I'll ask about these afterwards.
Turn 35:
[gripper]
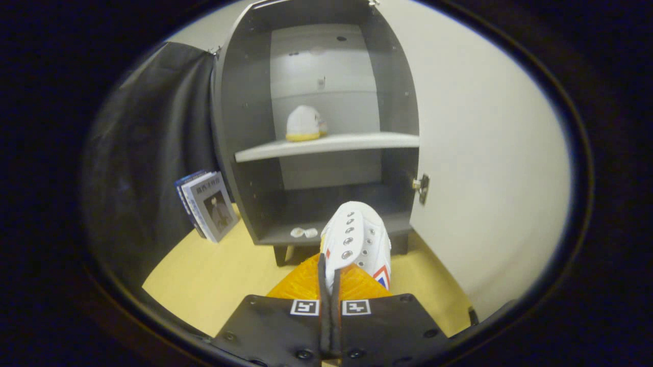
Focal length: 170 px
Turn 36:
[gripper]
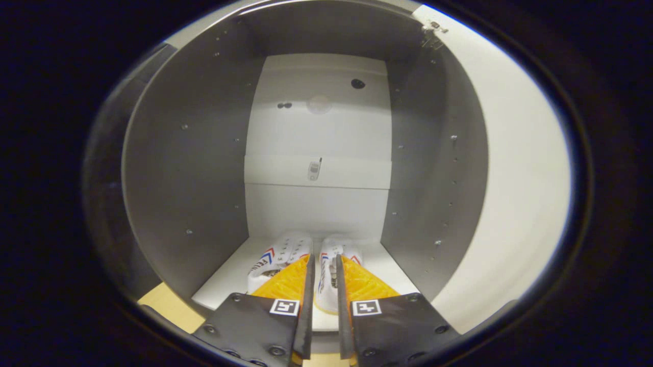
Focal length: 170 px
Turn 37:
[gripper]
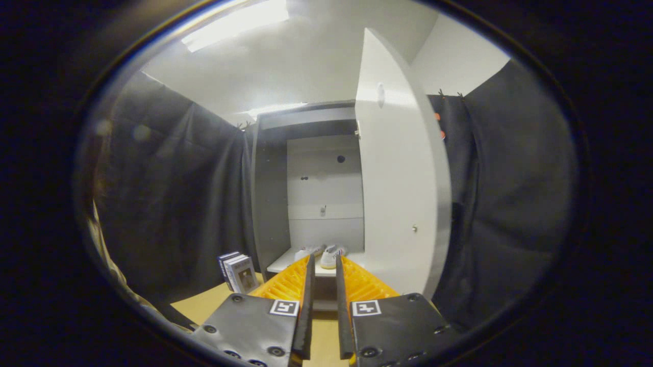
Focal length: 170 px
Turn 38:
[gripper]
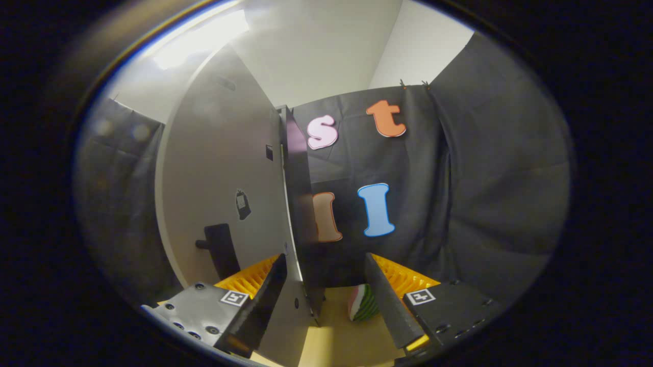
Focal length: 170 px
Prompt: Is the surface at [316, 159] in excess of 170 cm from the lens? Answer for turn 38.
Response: no

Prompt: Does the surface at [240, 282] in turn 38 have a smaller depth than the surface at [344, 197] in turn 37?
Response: yes

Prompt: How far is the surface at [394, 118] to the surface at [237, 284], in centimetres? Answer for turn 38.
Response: 93.1 cm

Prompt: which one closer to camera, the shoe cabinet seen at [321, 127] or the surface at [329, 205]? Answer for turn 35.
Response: the shoe cabinet seen at [321, 127]

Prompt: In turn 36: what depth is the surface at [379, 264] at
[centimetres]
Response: 33.0 cm

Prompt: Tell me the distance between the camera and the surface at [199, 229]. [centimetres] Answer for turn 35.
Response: 46.0 cm

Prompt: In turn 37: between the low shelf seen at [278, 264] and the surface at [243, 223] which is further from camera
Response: the surface at [243, 223]

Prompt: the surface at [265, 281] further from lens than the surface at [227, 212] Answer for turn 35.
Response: no

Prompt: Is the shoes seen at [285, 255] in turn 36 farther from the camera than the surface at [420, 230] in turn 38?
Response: no

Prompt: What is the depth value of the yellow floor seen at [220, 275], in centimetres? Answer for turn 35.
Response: 32.9 cm

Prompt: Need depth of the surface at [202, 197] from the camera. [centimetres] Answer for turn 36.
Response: 22.9 cm

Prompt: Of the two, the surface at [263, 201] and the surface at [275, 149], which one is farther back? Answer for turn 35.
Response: the surface at [263, 201]

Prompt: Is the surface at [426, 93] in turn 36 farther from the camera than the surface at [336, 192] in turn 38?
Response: no

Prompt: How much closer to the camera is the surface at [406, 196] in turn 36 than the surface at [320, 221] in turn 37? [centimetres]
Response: 46.6 cm

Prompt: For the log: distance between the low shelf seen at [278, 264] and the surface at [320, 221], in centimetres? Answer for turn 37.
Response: 30.7 cm

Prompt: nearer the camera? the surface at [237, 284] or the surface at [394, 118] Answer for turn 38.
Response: the surface at [237, 284]

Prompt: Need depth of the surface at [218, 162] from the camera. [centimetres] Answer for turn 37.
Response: 73.4 cm

